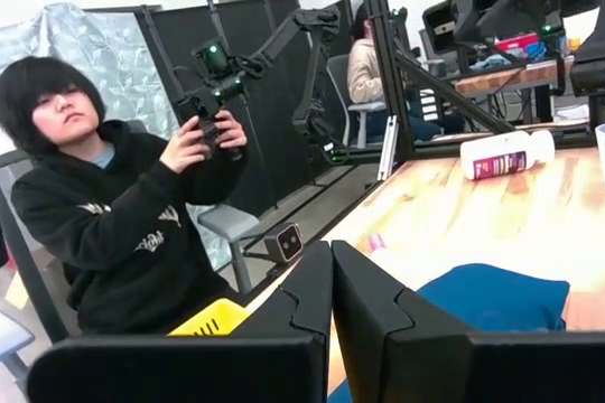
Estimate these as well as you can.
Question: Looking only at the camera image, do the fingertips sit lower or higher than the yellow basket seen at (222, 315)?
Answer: higher

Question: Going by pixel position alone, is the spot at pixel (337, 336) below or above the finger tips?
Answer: below

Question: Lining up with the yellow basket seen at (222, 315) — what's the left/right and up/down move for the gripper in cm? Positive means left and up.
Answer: (+9.3, -18.9)

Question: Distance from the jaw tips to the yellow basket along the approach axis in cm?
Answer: 21.5

